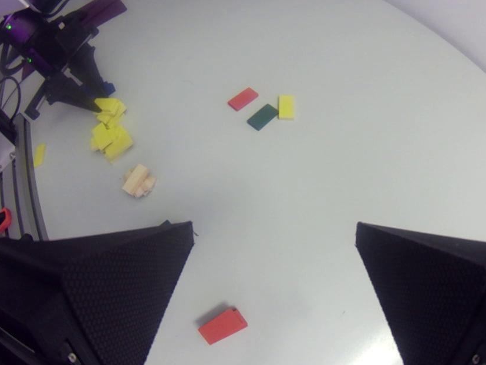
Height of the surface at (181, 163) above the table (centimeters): 0
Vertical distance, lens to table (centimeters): 29
